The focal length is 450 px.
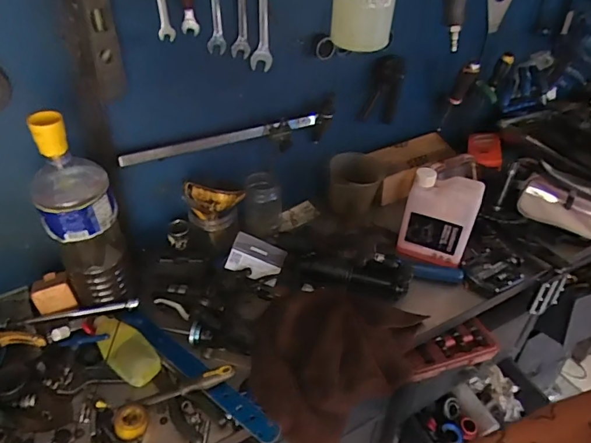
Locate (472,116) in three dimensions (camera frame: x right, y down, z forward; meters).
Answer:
(0.438, -0.259, 1.119)

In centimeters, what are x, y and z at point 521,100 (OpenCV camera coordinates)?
(58.2, -31.1, 116.2)

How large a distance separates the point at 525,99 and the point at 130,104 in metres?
0.99

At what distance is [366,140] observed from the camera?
100.9cm

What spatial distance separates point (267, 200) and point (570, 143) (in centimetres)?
73.9

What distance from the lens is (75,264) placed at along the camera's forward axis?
68.1 centimetres

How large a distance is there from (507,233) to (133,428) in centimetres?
76.0

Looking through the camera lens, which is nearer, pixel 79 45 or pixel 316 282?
pixel 79 45

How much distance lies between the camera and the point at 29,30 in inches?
22.23

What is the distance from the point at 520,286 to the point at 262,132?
55.5 centimetres

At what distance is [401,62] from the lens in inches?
36.01

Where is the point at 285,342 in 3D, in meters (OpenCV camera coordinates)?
(-0.015, 0.176, 0.656)

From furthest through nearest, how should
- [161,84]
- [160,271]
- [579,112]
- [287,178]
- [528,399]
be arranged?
[579,112], [528,399], [287,178], [160,271], [161,84]

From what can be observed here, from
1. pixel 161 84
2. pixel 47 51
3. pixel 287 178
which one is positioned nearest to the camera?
pixel 47 51

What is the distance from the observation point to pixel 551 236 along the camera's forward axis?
3.050 feet

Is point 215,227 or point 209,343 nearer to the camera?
point 209,343

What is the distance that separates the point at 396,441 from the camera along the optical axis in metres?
1.01

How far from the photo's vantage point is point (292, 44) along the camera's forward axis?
0.77 m

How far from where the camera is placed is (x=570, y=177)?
3.064 feet

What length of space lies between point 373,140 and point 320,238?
0.943 ft

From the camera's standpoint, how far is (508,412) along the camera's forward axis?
41.98 inches

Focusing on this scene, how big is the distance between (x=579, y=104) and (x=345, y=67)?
79.3 centimetres

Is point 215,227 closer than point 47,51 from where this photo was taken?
No
